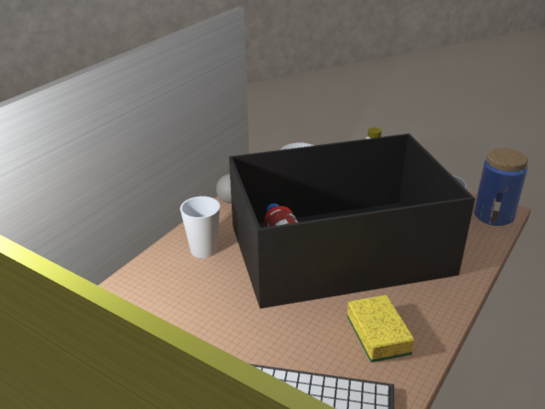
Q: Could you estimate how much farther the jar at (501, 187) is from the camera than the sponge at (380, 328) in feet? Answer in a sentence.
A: In this image, the jar at (501, 187) is behind the sponge at (380, 328) by roughly 0.8 ft.
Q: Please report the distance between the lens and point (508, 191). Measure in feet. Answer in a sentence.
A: The distance from the camera to point (508, 191) is 3.9 ft.
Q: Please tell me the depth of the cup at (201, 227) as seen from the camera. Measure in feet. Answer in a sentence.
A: The depth of the cup at (201, 227) is 3.6 ft.
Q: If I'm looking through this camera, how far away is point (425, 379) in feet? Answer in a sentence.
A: The range from the camera to point (425, 379) is 3.0 ft.
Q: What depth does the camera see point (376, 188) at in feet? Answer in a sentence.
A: The distance between the lens and point (376, 188) is 4.2 ft.
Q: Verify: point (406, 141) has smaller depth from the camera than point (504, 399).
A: yes
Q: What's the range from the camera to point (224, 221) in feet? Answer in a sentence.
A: The picture puts point (224, 221) at a depth of 4.1 ft.
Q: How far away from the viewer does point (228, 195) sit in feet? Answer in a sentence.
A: Point (228, 195) lies at roughly 4.2 ft from the camera.
